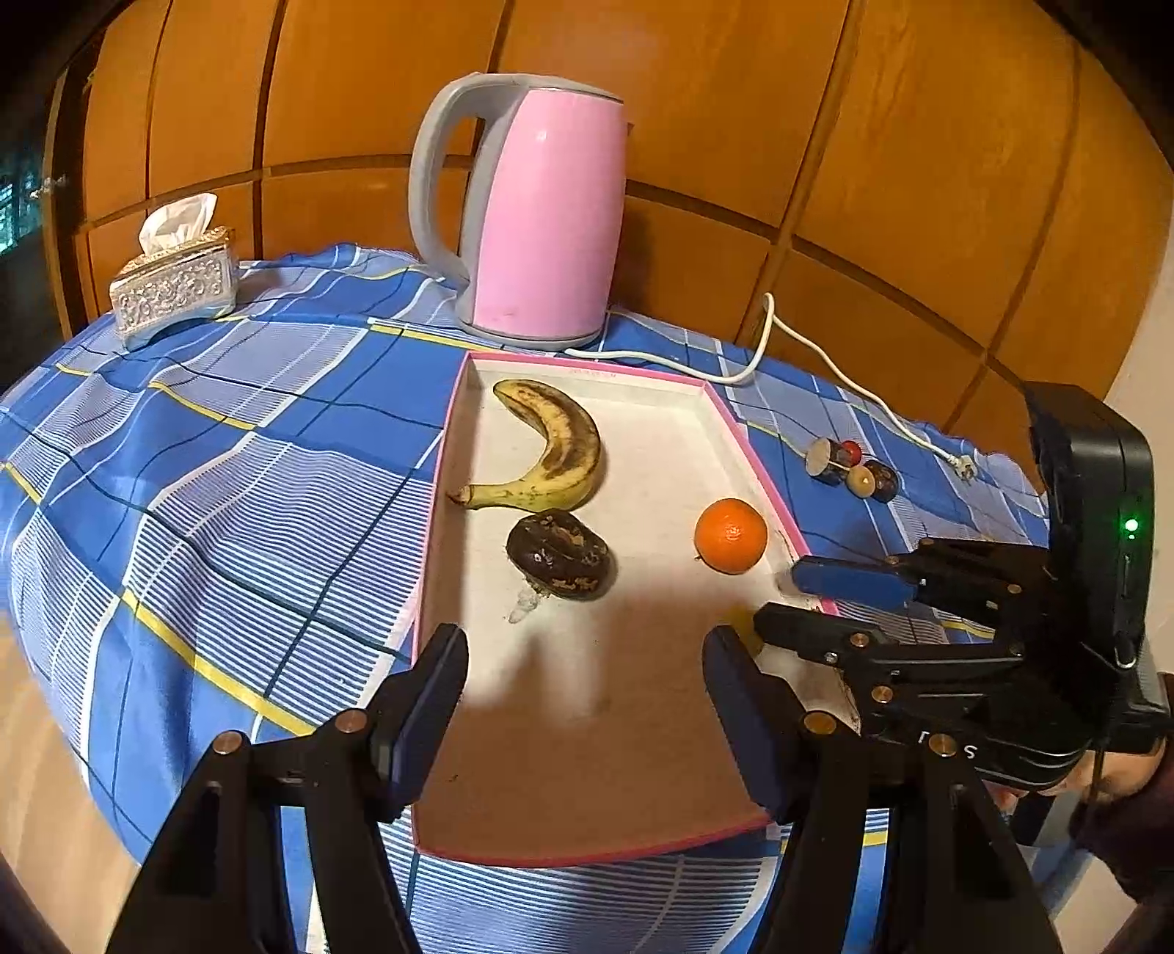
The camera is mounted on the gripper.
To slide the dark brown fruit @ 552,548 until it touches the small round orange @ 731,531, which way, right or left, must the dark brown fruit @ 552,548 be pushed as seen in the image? Right.
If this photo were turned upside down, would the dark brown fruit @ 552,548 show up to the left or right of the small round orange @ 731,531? Right.
